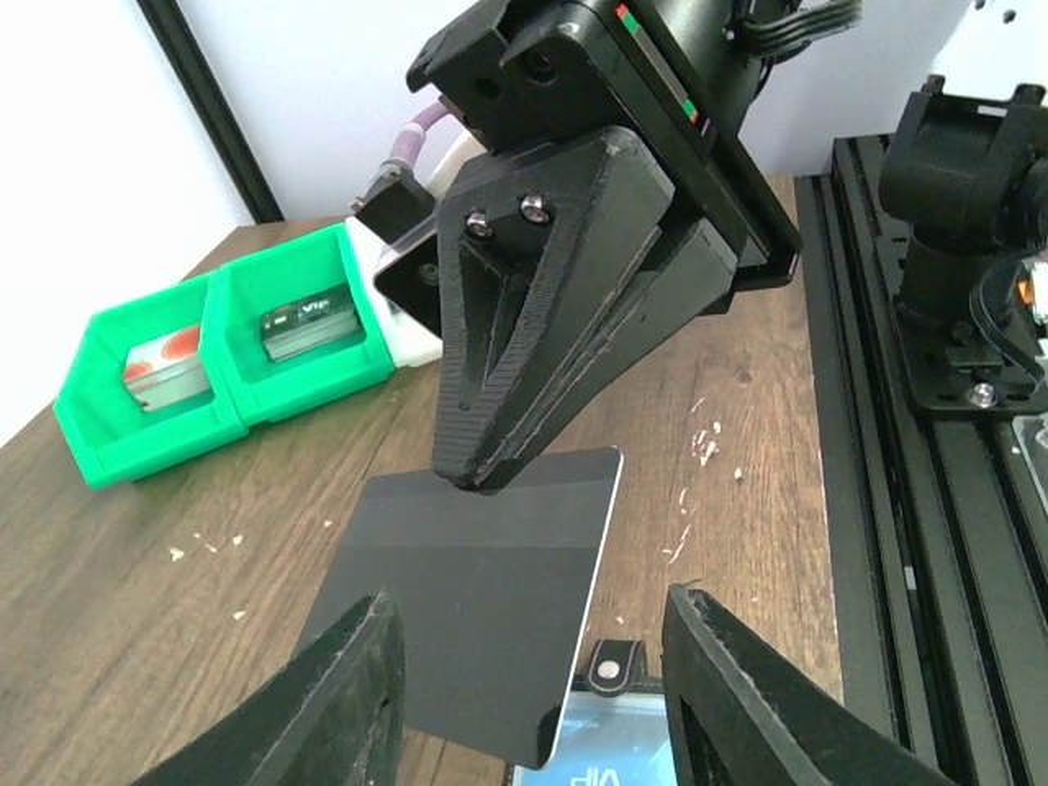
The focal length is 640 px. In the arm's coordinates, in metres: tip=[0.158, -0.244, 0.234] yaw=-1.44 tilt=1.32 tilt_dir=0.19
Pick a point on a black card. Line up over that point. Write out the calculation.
Black card: at (488, 572)
Where the gripper would land: (552, 671)
Gap right in the image ≈ -0.012 m
Gap up in the image ≈ 0.023 m
Image right, in the arm's axes = (cos(yaw), sin(yaw)) = (cos(-1.44), sin(-1.44)) = (0.130, -0.991)
Image up, in the arm's axes = (-sin(yaw), cos(yaw)) = (0.991, 0.130)
Move = gap right · image right + gap up · image up = -0.012 · (0.130, -0.991) + 0.023 · (0.991, 0.130) = (0.021, 0.015) m
Target = tip + move = (0.158, -0.244) + (0.021, 0.015) = (0.179, -0.229) m
Distance to move = √(0.021² + 0.015²) = 0.026 m
Lined up before moving (within 0.02 m)? 0.026 ≥ 0.02, so no
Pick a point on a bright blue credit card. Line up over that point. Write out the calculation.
Bright blue credit card: at (613, 744)
Where the gripper would land: (552, 671)
Gap right in the image ≈ -0.014 m (measured in the arm's xy plane; from this camera angle, the point appears right of the landing spot)
Gap up in the image ≈ 0.066 m (measured in the arm's xy plane; from this camera angle, the point appears below the landing spot)
Image right, in the arm's axes = (cos(yaw), sin(yaw)) = (cos(-1.44), sin(-1.44)) = (0.130, -0.991)
Image up, in the arm's axes = (-sin(yaw), cos(yaw)) = (0.991, 0.130)
Move = gap right · image right + gap up · image up = -0.014 · (0.130, -0.991) + 0.066 · (0.991, 0.130) = (0.064, 0.022) m
Target = tip + move = (0.158, -0.244) + (0.064, 0.022) = (0.222, -0.222) m
Distance to move = √(0.064² + 0.022²) = 0.068 m
Lined up before moving (within 0.02 m)? 0.068 ≥ 0.02, so no
